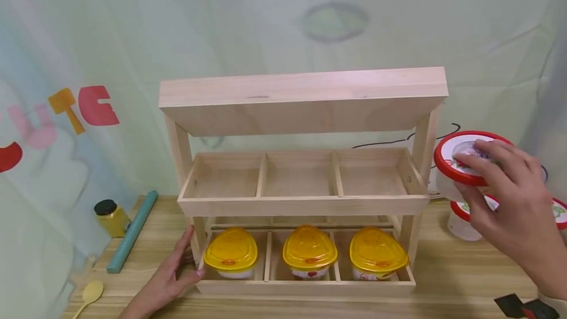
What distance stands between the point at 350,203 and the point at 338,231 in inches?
6.98

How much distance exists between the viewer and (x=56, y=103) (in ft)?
1.608

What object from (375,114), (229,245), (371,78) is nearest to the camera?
(371,78)

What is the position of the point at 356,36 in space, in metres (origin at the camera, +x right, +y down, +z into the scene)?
(0.127, -0.238, 0.506)

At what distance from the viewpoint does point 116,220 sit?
2.004 ft

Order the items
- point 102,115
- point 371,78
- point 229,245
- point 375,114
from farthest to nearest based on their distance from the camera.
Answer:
point 102,115
point 229,245
point 375,114
point 371,78

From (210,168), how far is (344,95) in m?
0.293

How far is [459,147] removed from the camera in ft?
1.329

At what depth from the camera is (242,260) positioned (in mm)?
479

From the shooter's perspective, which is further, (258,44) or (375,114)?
(258,44)

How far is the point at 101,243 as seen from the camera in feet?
1.995

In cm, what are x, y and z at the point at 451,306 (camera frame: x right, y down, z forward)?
(29.0, 28.1, 48.3)

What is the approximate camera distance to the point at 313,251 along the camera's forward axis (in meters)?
0.488

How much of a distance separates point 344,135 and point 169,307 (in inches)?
20.65

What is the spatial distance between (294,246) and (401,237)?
221 mm

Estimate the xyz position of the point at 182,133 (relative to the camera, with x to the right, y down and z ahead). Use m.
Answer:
(-0.171, -0.049, 0.471)

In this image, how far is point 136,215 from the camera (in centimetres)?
66.5

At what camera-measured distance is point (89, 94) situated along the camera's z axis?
1.840 feet

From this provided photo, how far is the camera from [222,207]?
44.3cm

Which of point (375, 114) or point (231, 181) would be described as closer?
point (375, 114)

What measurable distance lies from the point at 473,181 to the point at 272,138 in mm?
399

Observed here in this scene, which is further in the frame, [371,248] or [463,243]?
[463,243]

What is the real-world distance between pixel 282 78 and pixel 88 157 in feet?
1.507
